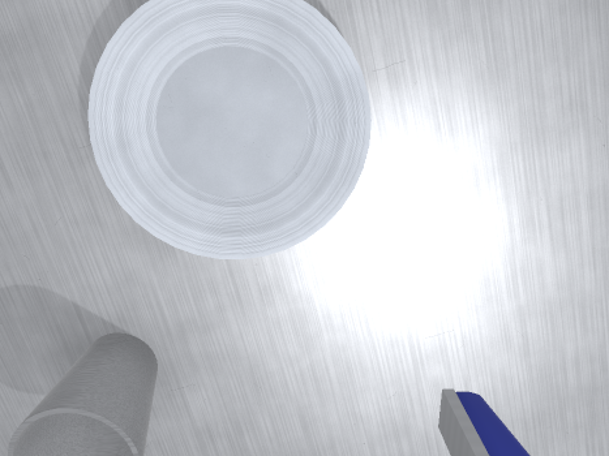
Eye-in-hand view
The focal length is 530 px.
Q1. Could you figure out which of the plate at (x=230, y=117) and pixel (x=578, y=321) is farther away?
A1. pixel (x=578, y=321)

Q2. Report the depth value at pixel (x=325, y=170). Give it in meters. Leave out the unit.
A2. 0.317

Q3. Checking: how far is the cup at (x=84, y=446) from my camera right now? Give it in meters. Leave out the unit.
A3. 0.336

Q4. Find the depth of pixel (x=584, y=34). Give it in meters. Leave out the unit.
A4. 0.308

